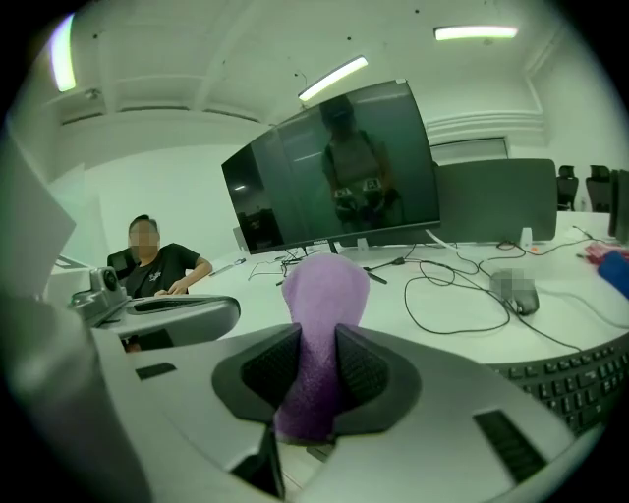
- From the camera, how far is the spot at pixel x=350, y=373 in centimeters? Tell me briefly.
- The range from the camera to the spot at pixel x=350, y=373 is 7.8 cm.
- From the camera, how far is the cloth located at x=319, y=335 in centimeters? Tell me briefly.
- The range from the camera to the cloth located at x=319, y=335 is 9.6 cm.
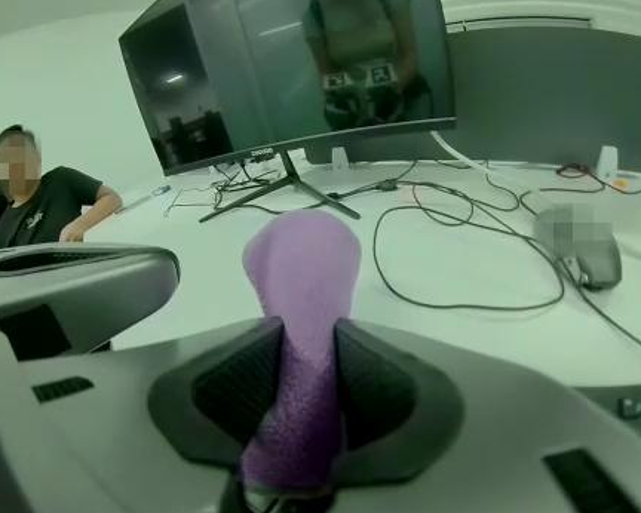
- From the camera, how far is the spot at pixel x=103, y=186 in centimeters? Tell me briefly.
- The range from the camera to the spot at pixel x=103, y=186 is 70.7 cm.
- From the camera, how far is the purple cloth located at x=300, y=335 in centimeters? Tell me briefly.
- The range from the camera to the purple cloth located at x=300, y=335 is 10.5 cm.
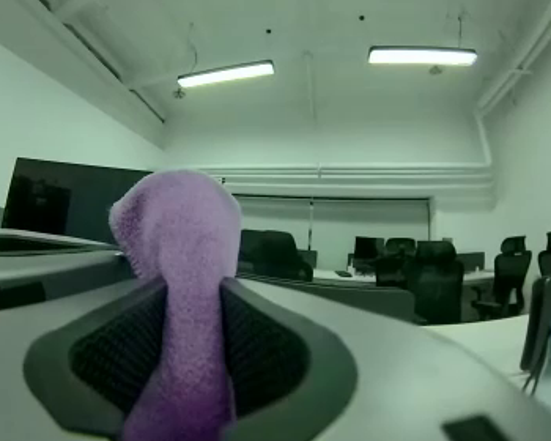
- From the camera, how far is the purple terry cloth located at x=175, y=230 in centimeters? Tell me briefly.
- The range from the camera to the purple terry cloth located at x=175, y=230 is 10.2 cm.
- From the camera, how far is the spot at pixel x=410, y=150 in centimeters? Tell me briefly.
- The range from the camera to the spot at pixel x=410, y=150 is 318.7 cm.
